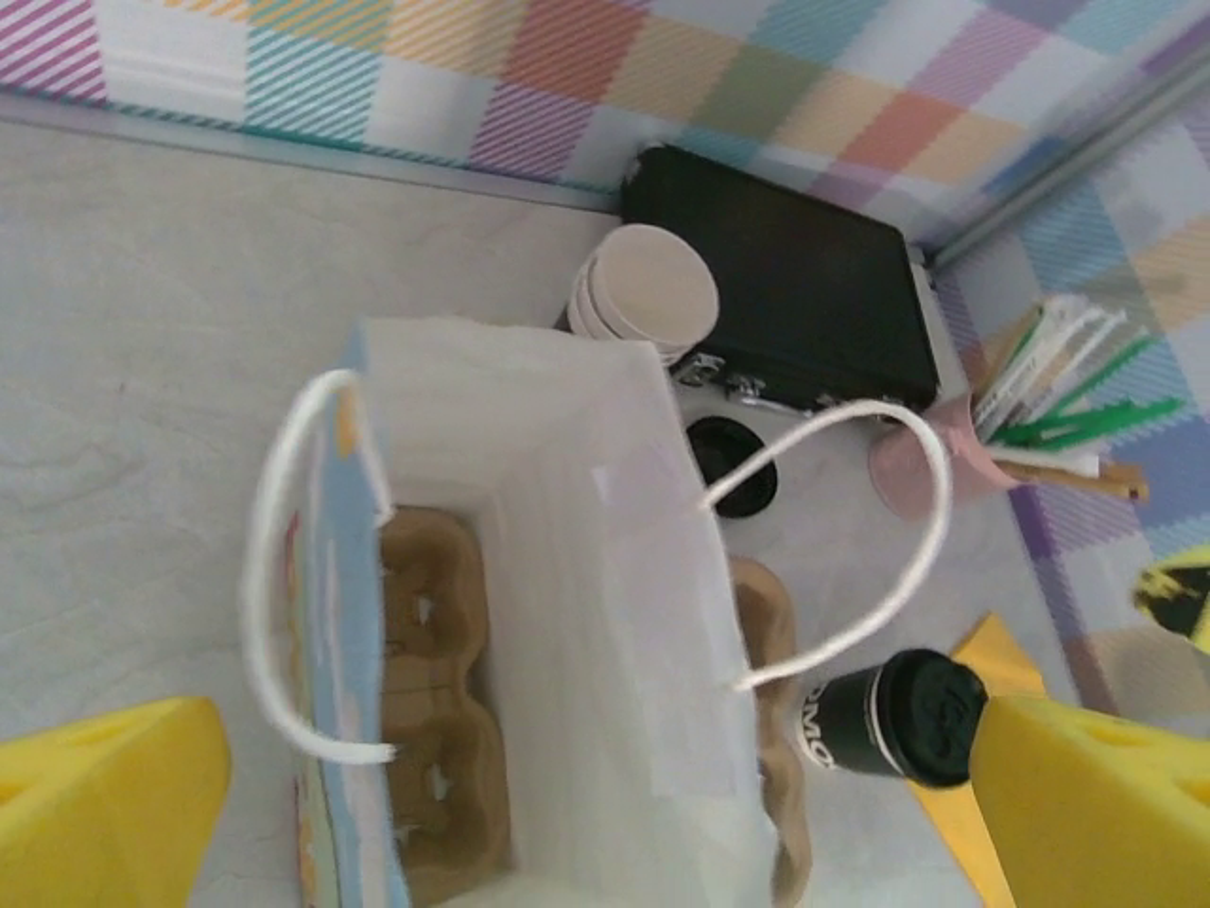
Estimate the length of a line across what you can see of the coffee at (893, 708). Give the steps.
Actual size ≈ 8.4 cm
Opposite edges: (880, 775), (905, 651)
Size in the image = √((905 - 880)² + (775 - 651)²) = 126 px
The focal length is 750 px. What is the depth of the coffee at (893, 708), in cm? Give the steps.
Depth = focal length × actual size / size in the image = 750 × 8.4 / 126 = 50.0 cm
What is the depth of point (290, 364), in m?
0.50
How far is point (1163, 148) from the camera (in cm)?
71.6
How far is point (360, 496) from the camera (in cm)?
22.6
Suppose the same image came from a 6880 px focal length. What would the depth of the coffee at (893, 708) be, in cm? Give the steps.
Depth = focal length × actual size / size in the image = 6880 × 8.4 / 126 = 458.7 cm
